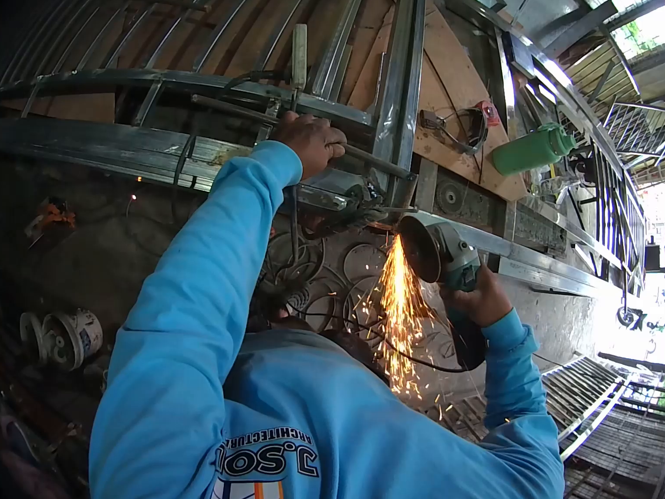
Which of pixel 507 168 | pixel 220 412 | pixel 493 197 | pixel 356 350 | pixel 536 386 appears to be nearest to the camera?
pixel 220 412

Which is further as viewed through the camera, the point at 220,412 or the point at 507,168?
the point at 507,168

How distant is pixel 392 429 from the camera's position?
0.217 meters

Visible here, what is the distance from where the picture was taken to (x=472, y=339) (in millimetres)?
359

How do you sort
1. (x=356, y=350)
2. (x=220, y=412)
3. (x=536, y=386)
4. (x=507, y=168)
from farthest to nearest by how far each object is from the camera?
(x=507, y=168)
(x=356, y=350)
(x=536, y=386)
(x=220, y=412)

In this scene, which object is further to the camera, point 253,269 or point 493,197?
point 493,197

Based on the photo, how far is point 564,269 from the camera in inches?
27.26

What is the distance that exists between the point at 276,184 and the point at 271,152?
4.5 cm

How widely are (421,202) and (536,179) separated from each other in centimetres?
56.2

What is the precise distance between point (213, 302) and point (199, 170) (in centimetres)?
21.5

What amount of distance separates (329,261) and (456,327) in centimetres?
90.7

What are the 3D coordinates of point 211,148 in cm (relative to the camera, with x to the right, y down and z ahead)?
(-18.6, -15.0, 35.6)

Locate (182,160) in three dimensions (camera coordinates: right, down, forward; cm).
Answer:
(-21.8, -12.3, 32.7)

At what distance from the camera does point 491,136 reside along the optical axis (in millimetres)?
600

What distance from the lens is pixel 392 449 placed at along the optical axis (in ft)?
0.613

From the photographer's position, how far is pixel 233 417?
195 mm

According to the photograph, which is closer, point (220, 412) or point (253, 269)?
point (220, 412)

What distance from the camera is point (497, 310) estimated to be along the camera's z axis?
32.3 cm

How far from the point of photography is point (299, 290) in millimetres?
1174

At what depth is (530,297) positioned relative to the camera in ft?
5.056

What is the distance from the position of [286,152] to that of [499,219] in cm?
67.3

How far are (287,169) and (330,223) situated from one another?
12.4 centimetres

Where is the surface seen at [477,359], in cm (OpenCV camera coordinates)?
(23.1, 18.3, 36.3)
